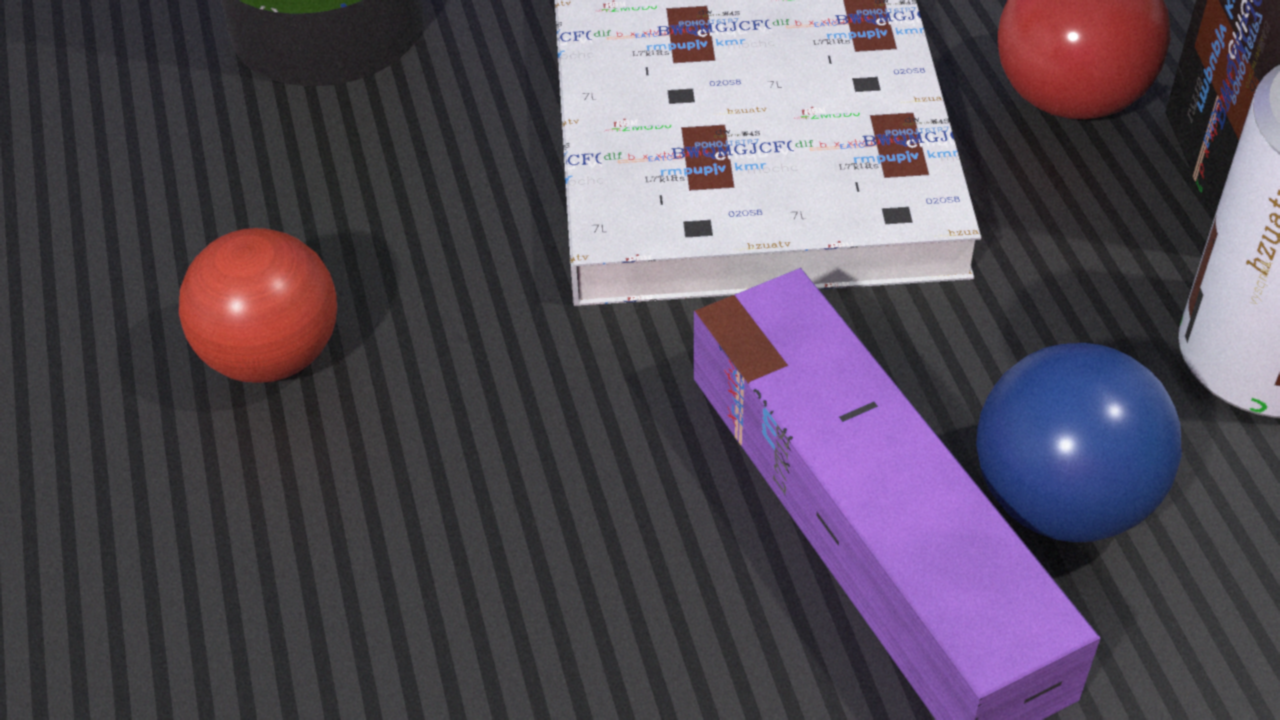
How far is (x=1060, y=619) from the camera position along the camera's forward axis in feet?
1.742

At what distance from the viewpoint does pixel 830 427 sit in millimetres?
581

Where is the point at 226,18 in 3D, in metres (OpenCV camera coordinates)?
(-0.182, -0.150, 0.764)

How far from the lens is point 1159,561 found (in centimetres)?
59.1

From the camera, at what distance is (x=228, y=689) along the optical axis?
567 mm

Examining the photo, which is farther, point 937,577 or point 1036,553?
point 1036,553

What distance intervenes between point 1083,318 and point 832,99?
0.138 m

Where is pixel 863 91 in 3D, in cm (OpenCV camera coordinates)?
(9.2, -11.1, 71.6)

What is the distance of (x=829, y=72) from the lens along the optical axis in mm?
724

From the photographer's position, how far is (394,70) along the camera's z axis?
0.767 m

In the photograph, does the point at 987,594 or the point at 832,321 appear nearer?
the point at 987,594

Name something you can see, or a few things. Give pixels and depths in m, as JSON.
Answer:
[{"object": "box", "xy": [890, 508], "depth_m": 0.559}]

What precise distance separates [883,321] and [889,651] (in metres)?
0.147

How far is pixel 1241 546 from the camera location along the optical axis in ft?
1.949

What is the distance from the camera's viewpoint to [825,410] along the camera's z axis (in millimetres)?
586

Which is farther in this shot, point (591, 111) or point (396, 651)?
point (591, 111)

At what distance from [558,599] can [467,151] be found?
0.227 meters
